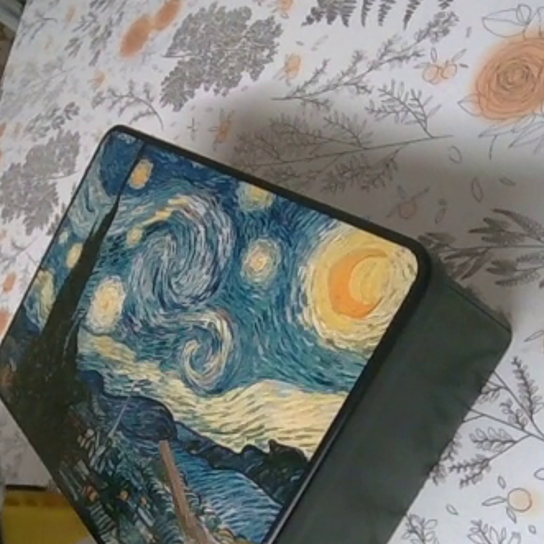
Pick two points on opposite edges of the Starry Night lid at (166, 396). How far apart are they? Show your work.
Physical span: about 17.4 cm
Edge pixels: (95, 536), (273, 188)
Apparent span = sqrt((273 - 95)^2 + (536 - 188)^2) = 391 px
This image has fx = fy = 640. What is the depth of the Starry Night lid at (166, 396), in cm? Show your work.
Depth = focal length * physical span / apparent span = 640 * 17.4 / 391 = 28.5 cm
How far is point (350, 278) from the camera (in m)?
0.232
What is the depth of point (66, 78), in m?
0.643
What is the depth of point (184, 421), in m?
0.272
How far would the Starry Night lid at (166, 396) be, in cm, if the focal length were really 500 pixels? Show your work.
Depth = focal length * physical span / apparent span = 500 * 17.4 / 391 = 22.3 cm
